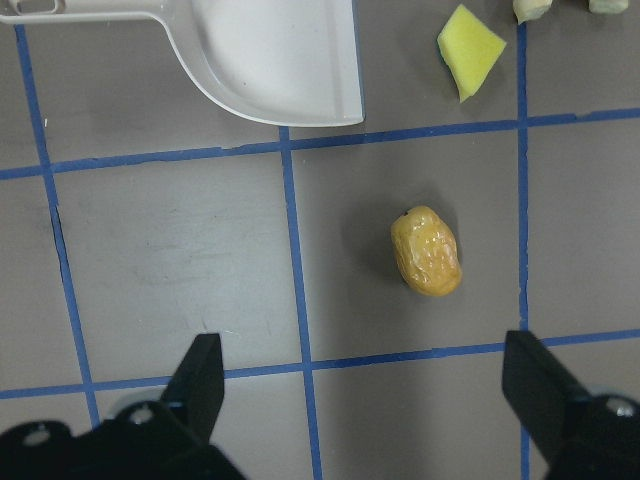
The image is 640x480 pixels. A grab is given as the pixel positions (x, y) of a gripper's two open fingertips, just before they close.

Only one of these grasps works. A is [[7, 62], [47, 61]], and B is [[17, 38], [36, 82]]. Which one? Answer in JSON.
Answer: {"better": "A", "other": "slips"}

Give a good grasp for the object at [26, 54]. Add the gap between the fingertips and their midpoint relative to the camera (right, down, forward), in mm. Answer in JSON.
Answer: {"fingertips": [[7, 53], [44, 53]], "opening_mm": 37, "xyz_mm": [-297, -185, 458]}

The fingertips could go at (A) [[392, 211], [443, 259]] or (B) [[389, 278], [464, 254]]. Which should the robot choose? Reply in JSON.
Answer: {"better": "B", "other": "finger_hits_object"}

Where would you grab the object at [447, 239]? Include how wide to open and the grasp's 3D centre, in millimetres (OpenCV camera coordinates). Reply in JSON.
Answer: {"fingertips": [[384, 259], [460, 243]], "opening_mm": 76, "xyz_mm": [95, 12, 449]}

